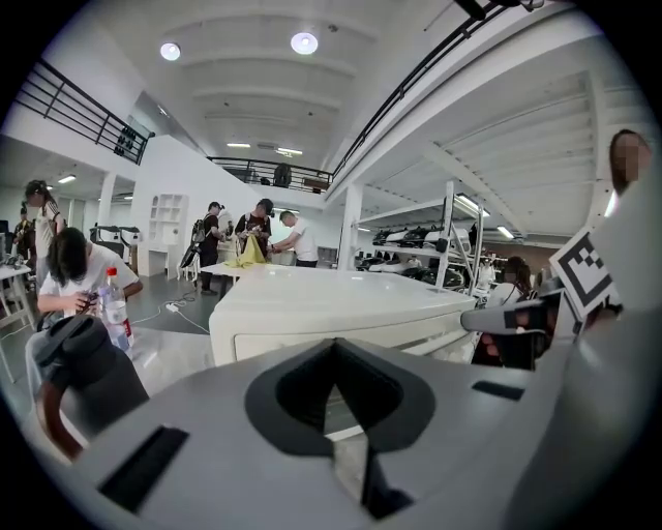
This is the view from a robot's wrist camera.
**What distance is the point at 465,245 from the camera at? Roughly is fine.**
Approx. 1.2 m

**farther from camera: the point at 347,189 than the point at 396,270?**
Yes

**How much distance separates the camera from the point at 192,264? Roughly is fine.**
Approx. 2.9 m

